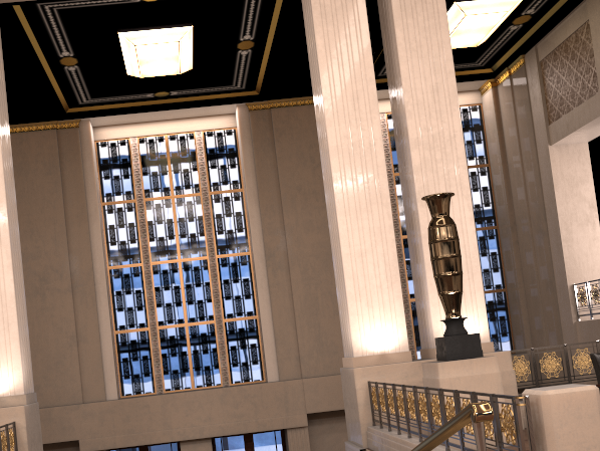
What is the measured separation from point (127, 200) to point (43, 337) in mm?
3346

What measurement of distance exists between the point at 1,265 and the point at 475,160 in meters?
11.5

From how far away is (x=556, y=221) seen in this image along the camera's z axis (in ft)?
54.7

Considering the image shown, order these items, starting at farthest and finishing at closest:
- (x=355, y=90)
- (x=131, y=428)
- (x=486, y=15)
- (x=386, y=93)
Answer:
(x=386, y=93) > (x=131, y=428) > (x=486, y=15) > (x=355, y=90)

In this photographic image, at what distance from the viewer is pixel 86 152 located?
1774cm

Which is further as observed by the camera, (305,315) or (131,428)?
(305,315)

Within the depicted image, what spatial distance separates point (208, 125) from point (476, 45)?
18.6 feet

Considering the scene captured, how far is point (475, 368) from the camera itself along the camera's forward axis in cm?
948

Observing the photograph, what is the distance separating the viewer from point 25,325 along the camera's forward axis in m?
11.0

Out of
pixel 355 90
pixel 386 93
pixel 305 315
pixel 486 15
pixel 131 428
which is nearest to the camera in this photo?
pixel 355 90

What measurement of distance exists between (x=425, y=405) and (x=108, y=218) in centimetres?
1140

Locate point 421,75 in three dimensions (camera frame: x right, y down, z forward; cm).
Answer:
(154, -189, 1161)

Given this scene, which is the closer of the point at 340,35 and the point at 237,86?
the point at 340,35

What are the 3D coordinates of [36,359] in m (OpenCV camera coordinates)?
(-5.17, 2.61, 16.90)

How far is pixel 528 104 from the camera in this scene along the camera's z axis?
1747 centimetres

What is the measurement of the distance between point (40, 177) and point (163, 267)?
3055 mm

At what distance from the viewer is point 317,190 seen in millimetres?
18108

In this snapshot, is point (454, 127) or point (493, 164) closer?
point (454, 127)

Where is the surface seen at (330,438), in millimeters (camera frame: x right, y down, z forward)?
(620, 4292, 17663)

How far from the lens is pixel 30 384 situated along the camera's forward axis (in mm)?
10866

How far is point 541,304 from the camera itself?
17.6 m

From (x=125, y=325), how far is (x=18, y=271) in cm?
705

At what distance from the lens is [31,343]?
16.9 m
